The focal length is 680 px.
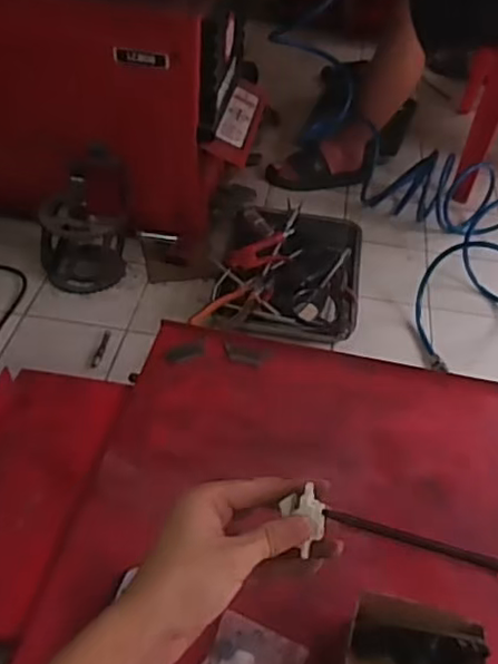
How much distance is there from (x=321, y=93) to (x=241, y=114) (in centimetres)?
72.9

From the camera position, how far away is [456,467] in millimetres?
938

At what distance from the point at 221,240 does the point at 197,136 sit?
0.26 m

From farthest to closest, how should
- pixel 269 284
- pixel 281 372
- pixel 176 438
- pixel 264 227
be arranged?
pixel 264 227
pixel 269 284
pixel 281 372
pixel 176 438

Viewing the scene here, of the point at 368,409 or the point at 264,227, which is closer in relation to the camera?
the point at 368,409

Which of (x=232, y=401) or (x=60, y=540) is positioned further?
(x=232, y=401)

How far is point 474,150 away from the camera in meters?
1.61

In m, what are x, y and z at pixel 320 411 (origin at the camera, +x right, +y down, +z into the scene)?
(0.105, 0.112, 0.991)

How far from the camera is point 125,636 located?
39.1 centimetres

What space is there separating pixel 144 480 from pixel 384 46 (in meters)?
1.10

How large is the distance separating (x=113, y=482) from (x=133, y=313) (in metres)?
0.53

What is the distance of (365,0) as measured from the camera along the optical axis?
1527mm

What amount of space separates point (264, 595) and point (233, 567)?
1.351ft

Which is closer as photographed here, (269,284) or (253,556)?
(253,556)

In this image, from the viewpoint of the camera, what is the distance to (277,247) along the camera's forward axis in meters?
1.40

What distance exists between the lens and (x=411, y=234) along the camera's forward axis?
157.2cm

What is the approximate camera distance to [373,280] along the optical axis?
1.42 metres

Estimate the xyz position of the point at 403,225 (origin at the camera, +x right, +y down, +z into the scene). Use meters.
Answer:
(0.376, -0.259, 1.609)

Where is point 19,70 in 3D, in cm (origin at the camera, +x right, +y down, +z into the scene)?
(-47.8, -55.2, 143.9)

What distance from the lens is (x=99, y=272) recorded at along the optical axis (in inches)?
56.57

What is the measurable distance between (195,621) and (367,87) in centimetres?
140.4

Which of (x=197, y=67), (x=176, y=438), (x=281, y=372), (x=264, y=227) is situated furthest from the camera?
(x=264, y=227)

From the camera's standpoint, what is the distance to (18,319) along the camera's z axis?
4.383 ft
